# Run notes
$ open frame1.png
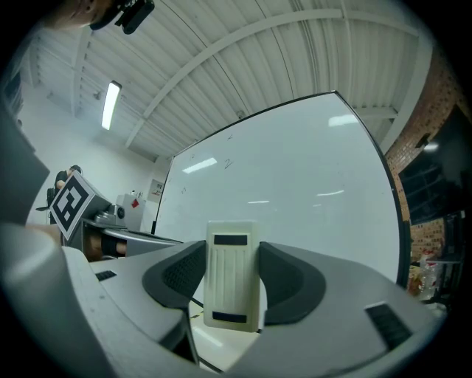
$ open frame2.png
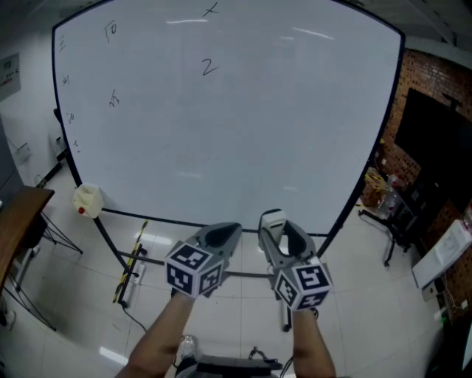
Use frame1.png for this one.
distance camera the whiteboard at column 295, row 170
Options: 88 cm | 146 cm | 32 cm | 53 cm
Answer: 32 cm
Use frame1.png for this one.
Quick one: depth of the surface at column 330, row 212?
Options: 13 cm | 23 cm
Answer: 23 cm
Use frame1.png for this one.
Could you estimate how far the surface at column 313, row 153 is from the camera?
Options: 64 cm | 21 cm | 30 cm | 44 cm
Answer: 30 cm
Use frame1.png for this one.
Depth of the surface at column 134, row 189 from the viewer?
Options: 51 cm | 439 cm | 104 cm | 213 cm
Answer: 213 cm
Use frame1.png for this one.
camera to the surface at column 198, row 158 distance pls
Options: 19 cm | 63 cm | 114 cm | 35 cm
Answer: 63 cm
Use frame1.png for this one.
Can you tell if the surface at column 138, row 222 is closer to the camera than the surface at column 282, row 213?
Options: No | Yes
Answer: No
